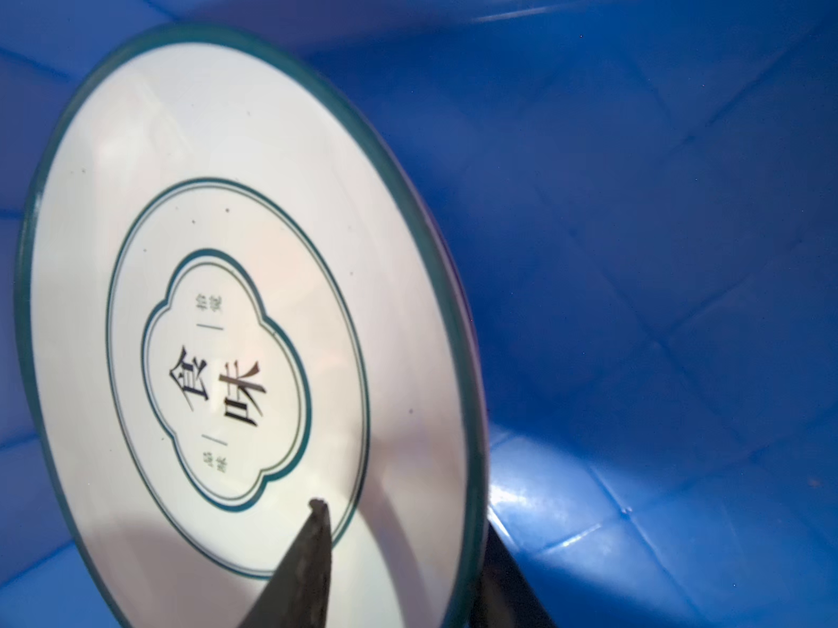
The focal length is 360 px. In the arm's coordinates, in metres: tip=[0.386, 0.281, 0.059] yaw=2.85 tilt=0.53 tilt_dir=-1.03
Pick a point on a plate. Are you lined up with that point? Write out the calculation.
Plate: at (250, 368)
Going straight down, the gripper lands at: (391, 521)
Error right in the image ≈ -0.052 m
Error up in the image ≈ 0.032 m
Image right, in the arm's axes = (cos(yaw), sin(yaw)) = (cos(2.85), sin(2.85)) = (-0.958, 0.287)
Image up, in the arm's axes = (-sin(yaw), cos(yaw)) = (-0.287, -0.958)
Move = error right * image right + error up * image up = -0.052 * (-0.958, 0.287) + 0.032 * (-0.287, -0.958) = (0.041, -0.046) m
New position = tip + move = (0.386, 0.281) + (0.041, -0.046) = (0.427, 0.235) m
Length of the move = sqrt(0.041^2 + (-0.046)^2) = 0.062 m
Lined up (within 0.02 m)? 0.062 >= 0.02, so no
